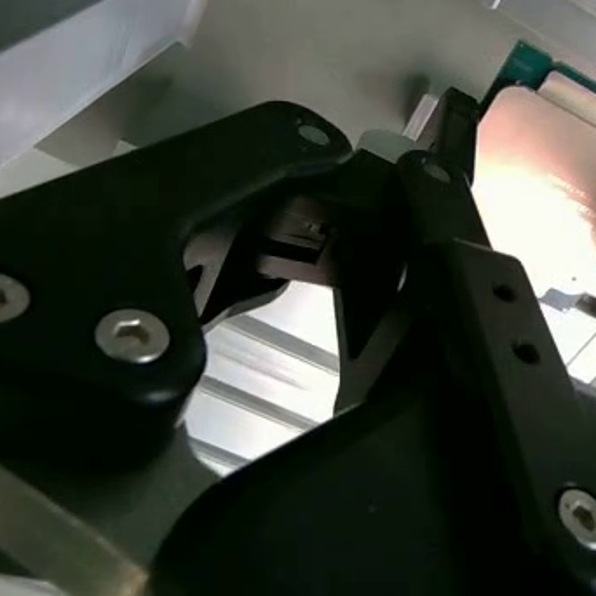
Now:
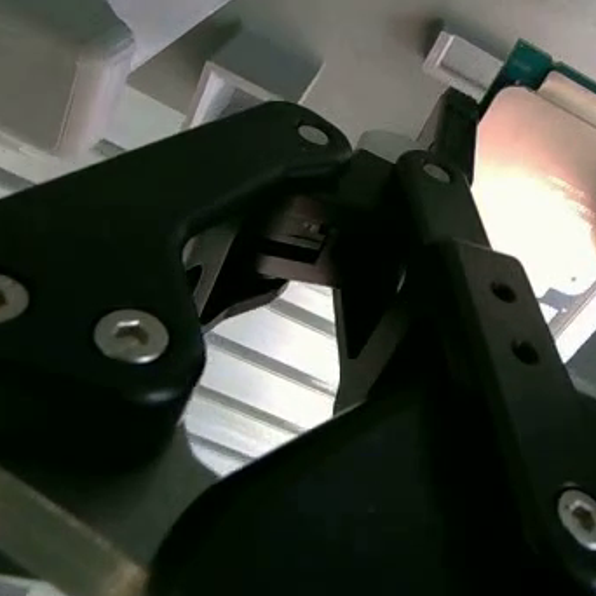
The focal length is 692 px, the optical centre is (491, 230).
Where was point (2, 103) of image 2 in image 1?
out of view
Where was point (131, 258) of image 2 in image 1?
on the gripper
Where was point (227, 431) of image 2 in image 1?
hidden
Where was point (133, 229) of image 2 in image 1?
on the gripper
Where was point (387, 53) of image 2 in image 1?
[358, 116]
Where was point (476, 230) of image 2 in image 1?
on the gripper
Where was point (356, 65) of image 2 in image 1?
hidden
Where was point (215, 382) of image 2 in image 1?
hidden
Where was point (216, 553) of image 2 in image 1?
on the gripper
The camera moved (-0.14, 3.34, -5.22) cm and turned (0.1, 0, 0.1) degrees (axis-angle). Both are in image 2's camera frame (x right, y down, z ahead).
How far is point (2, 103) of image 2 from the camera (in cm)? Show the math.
Same point in image 1: out of view, so can't triangulate
Depth by eye ≈ 13.2 cm
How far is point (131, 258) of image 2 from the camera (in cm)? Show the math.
Same point in image 1: it moves with the camera, so can't triangulate
Depth by eye ≈ 7.2 cm
